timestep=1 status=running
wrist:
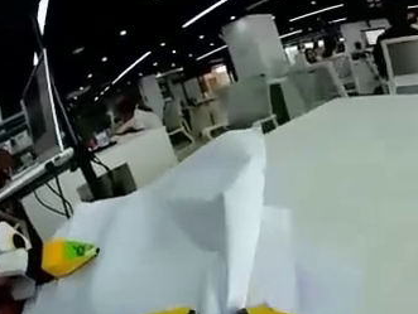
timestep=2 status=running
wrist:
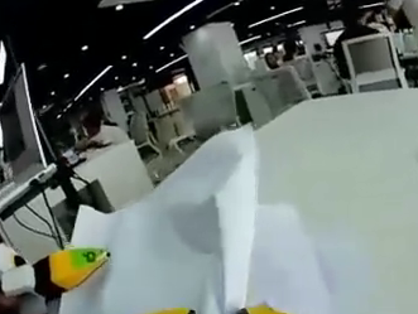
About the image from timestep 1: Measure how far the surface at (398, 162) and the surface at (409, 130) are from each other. 0.16 metres
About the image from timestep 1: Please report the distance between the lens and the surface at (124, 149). 1.84 metres
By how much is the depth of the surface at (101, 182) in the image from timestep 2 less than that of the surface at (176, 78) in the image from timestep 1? 3.92 metres
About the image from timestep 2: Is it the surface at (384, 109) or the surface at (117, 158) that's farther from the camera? The surface at (117, 158)
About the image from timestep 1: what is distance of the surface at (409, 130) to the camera 0.40 metres
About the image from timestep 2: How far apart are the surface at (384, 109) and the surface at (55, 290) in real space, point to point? 0.75 metres
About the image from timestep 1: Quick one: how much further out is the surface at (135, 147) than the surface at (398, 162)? 1.59 metres
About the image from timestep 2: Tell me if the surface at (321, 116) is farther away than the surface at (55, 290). Yes
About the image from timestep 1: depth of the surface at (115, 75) 5.58 metres
